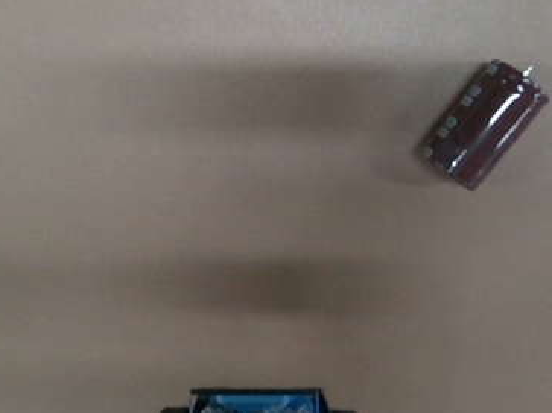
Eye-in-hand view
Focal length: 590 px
**Can you tell how far the brown capacitor at pixel (484, 125) is from the camera?
Options: 465 mm | 70 mm | 132 mm | 248 mm**
248 mm

**What's the camera depth reading for point (81, 277)?
Options: 535 mm | 310 mm**
310 mm

**Please report the distance between the lens and point (266, 237).
Options: 903 mm | 517 mm | 1579 mm | 296 mm**
296 mm

**Say the depth of point (108, 275).
Options: 99 mm | 175 mm | 309 mm**
309 mm

**How far is point (6, 234) from me, looking through this camera?
Options: 661 mm | 307 mm**
307 mm

**Where along the depth axis is point (470, 397), counting from the camera?
Options: 197 mm | 79 mm | 125 mm | 310 mm**
310 mm

**Depth of point (418, 302) from the viewer?
Options: 137 mm | 298 mm | 646 mm**
298 mm

**How far is point (245, 330) from me, looking through this camera?
Options: 635 mm | 152 mm | 310 mm**
310 mm

